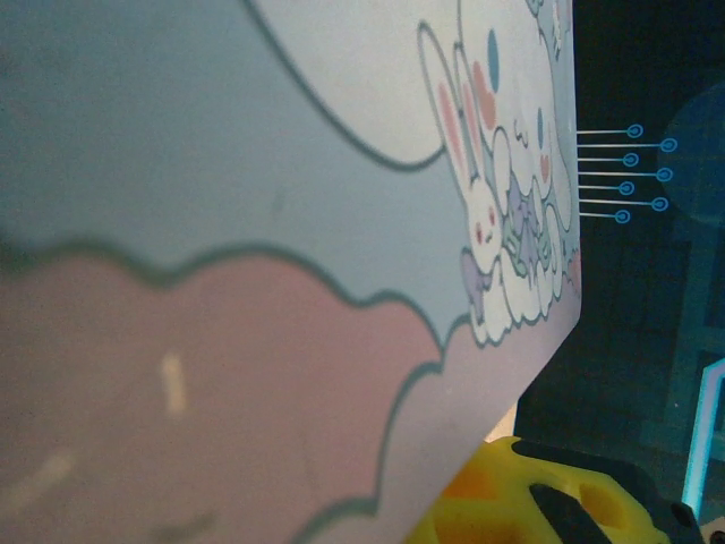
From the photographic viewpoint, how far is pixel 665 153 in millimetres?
552

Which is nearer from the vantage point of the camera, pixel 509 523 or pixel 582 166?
pixel 509 523

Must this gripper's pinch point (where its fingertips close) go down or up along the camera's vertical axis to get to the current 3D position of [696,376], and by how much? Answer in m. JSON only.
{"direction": "down", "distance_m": 0.095}

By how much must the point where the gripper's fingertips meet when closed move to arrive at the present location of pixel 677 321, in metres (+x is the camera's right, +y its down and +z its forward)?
(0.394, 0.028, 0.453)

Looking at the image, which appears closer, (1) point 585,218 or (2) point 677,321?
(2) point 677,321

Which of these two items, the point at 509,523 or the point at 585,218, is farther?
the point at 585,218

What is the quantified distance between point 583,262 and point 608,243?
4.0cm

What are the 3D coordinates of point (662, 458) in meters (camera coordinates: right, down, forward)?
(0.381, 0.238, 0.554)

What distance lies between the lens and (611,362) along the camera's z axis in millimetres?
585

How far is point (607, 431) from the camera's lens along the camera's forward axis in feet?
1.922

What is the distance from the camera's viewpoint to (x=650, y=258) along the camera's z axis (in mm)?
561

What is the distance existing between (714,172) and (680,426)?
31.5 centimetres

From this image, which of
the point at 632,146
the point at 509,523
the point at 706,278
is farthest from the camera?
the point at 632,146

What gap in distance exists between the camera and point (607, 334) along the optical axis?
23.08 inches

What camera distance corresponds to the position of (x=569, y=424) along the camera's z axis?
2.003ft

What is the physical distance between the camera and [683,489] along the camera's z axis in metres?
0.542

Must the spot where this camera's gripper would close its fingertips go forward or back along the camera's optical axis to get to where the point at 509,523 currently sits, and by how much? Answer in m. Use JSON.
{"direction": "back", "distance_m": 0.038}

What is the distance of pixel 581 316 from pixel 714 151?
0.253 meters

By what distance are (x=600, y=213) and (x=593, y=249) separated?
50 millimetres

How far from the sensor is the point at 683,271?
54.3cm

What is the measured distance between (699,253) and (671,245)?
31 mm

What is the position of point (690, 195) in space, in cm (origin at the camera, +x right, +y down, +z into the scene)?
(40.6, -9.4, 53.9)

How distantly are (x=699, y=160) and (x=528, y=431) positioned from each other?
1.378 feet

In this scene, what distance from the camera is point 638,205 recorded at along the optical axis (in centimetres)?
56.8

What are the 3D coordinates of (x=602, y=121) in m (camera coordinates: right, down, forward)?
(0.324, -0.202, 0.590)

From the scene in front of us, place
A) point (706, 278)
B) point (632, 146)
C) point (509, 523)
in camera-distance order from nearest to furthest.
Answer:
1. point (509, 523)
2. point (706, 278)
3. point (632, 146)

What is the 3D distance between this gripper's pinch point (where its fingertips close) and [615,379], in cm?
60.3
